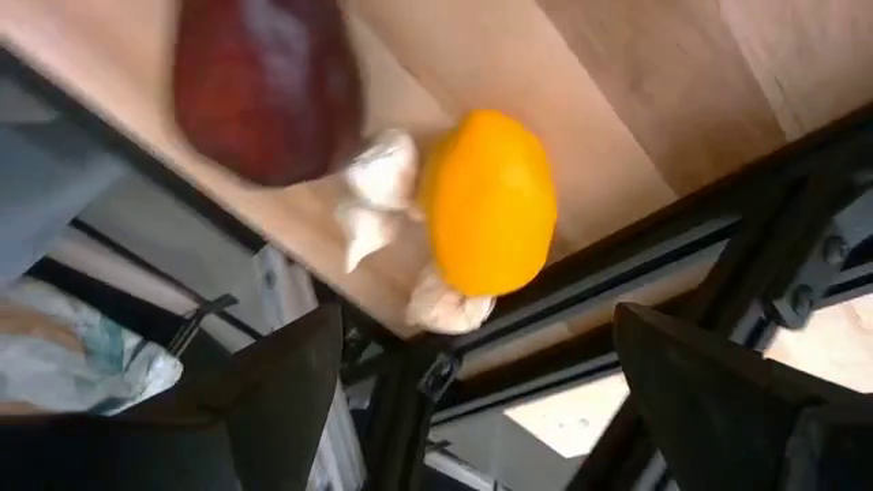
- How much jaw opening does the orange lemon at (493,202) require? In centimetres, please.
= 5.1
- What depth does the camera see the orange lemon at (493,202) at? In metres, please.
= 0.164
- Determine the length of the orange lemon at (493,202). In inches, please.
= 3.0
